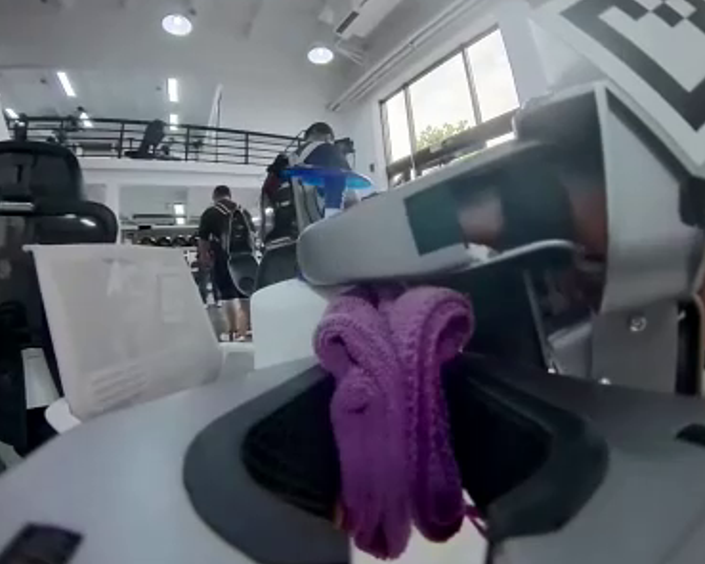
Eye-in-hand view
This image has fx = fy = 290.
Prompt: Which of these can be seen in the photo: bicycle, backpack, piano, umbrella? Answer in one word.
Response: Backpack

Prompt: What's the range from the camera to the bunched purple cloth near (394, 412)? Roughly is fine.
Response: about 67mm

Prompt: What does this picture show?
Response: A gripper camera's view of a folded cloth hanging in the foreground, with chairs, people and large windows in a bright indoor space behind it.

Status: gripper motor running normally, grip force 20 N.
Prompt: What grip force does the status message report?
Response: The reported grip force is 20 N.

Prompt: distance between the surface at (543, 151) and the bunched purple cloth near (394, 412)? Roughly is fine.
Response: about 93mm

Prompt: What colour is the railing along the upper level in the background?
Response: The railing is black.

